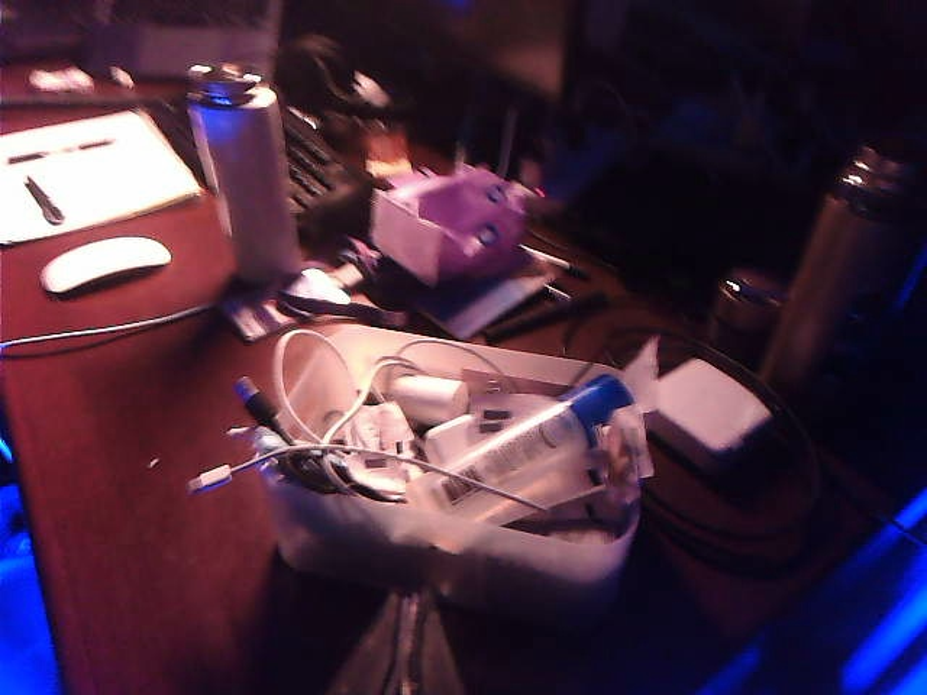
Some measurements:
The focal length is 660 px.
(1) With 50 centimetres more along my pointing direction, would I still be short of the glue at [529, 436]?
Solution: no
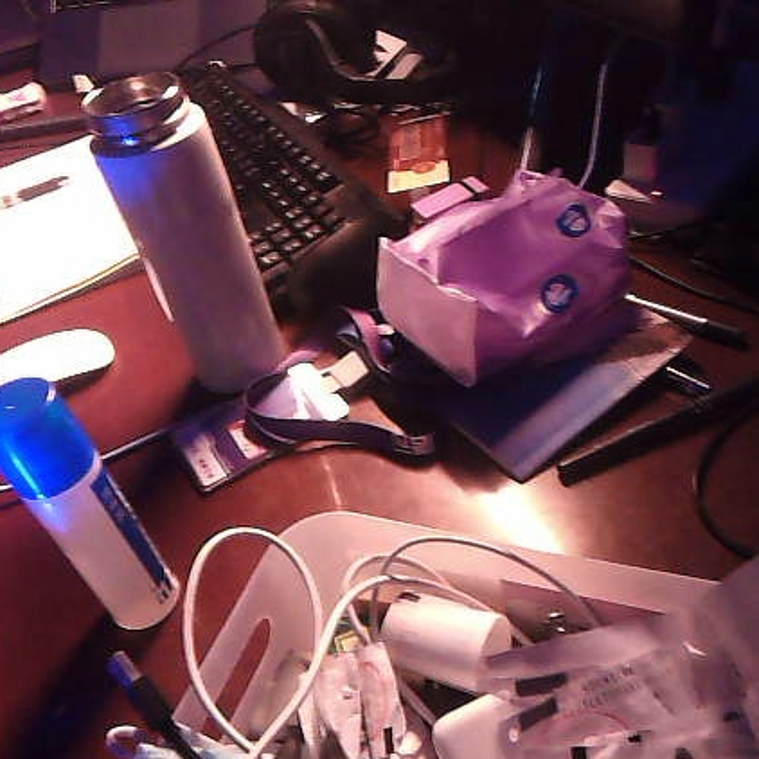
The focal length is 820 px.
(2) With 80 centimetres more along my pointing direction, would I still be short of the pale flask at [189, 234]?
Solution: no
